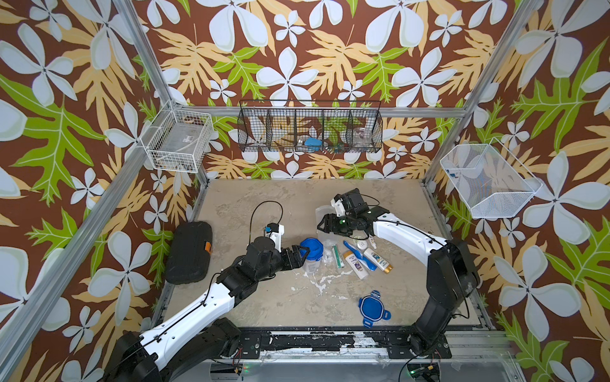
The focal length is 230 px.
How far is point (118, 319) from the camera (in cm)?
68.7
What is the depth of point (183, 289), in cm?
87.5
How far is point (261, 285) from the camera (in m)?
0.88
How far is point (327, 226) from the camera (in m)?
0.81
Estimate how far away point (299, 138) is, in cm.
101.0
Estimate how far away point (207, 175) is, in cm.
124.3
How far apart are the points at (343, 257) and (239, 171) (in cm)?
70.1
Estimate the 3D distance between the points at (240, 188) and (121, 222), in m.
0.57
